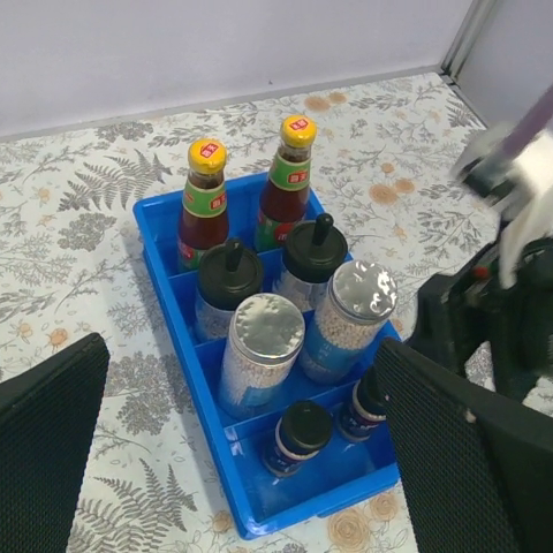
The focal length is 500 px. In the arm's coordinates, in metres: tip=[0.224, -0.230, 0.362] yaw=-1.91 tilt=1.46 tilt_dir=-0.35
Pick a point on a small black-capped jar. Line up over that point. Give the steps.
Small black-capped jar: pixel (303, 431)
Going straight down, the gripper lands at: (204, 518)
Error right in the picture ≈ 0.071 m
Error up in the picture ≈ 0.049 m
Picture right, in the arm's axes = (cos(yaw), sin(yaw)) = (cos(-1.91), sin(-1.91)) = (-0.333, -0.943)
Picture up, in the arm's axes = (-sin(yaw), cos(yaw)) = (0.943, -0.333)
Move = error right · picture right + error up · picture up = 0.071 · (-0.333, -0.943) + 0.049 · (0.943, -0.333) = (0.023, -0.083) m
Goal = tip + move = (0.224, -0.230) + (0.023, -0.083) = (0.247, -0.313) m
Length of the move = √(0.023² + (-0.083)²) = 0.086 m
Already lined up (within 0.02 m)? 0.086 ≥ 0.02, so no
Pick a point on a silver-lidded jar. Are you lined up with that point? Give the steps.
Silver-lidded jar: pixel (354, 310)
Going straight down, the gripper lands at: (204, 518)
Error right in the picture ≈ 0.107 m
Error up in the picture ≈ 0.134 m
Picture right, in the arm's axes = (cos(yaw), sin(yaw)) = (cos(-1.91), sin(-1.91)) = (-0.333, -0.943)
Picture up, in the arm's axes = (-sin(yaw), cos(yaw)) = (0.943, -0.333)
Move = error right · picture right + error up · picture up = 0.107 · (-0.333, -0.943) + 0.134 · (0.943, -0.333) = (0.091, -0.146) m
Goal = tip + move = (0.224, -0.230) + (0.091, -0.146) = (0.315, -0.376) m
Length of the move = √(0.091² + (-0.146)²) = 0.172 m
Lined up (within 0.02 m)? 0.172 ≥ 0.02, so no
